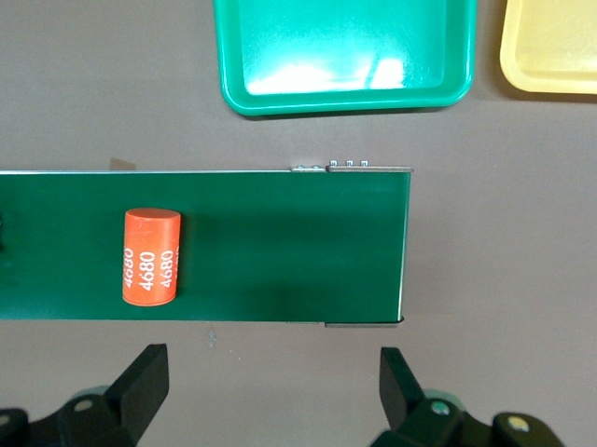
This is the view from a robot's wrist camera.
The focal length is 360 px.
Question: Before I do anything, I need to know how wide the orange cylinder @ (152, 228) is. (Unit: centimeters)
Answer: ~4.5cm

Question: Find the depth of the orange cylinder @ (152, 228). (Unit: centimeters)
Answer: ~31.1cm

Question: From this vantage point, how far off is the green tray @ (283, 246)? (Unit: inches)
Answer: ~13.7in

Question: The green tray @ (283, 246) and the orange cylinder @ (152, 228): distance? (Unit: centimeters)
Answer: ~11.8cm

